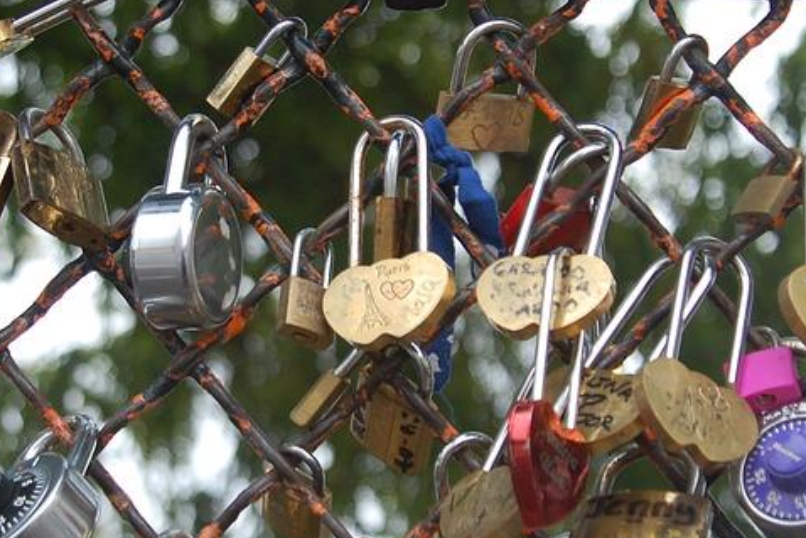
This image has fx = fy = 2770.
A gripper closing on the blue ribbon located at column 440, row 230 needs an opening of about 0.024 m.
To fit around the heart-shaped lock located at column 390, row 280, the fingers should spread 0.037 m.
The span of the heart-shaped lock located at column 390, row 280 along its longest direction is 0.075 m.
